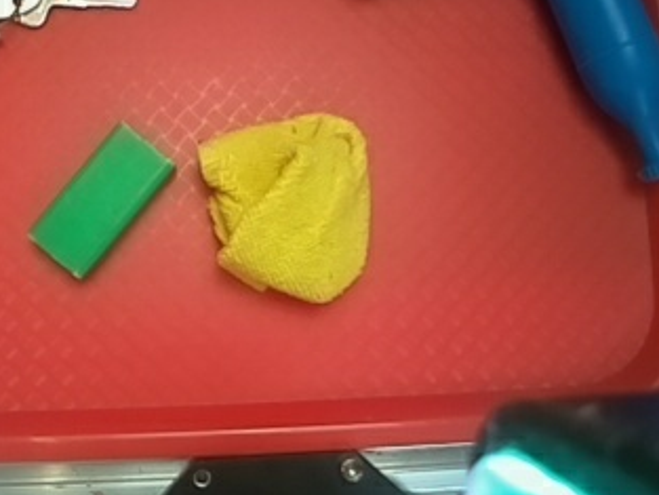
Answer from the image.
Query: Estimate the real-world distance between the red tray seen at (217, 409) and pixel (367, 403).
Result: 6.3 cm
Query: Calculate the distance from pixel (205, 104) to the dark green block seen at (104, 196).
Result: 6.1 cm
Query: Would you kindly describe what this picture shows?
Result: A crumpled yellow cloth and a green rectangular block lie on a red textured tray, with part of a smooth blue object at the upper right and a silvery object at the upper left.
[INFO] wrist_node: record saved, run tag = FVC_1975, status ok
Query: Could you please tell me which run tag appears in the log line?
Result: FVC_1975
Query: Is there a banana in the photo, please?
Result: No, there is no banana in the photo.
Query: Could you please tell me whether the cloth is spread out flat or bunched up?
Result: The cloth is bunched up and folded over itself.
